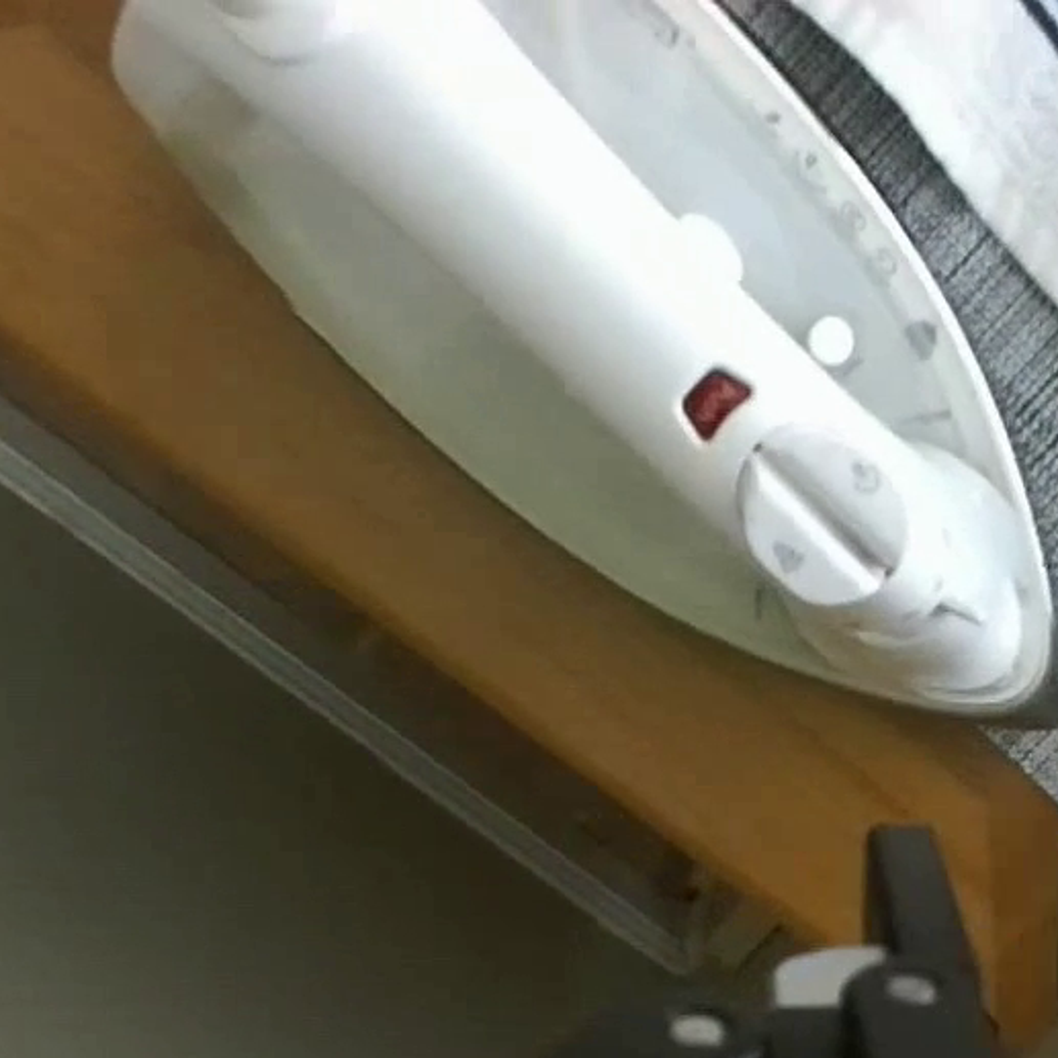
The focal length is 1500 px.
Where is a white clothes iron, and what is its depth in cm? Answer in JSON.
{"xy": [533, 187], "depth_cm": 23.7}
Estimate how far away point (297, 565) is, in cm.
38.7
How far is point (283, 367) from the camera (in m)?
0.369
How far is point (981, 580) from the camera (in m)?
0.312
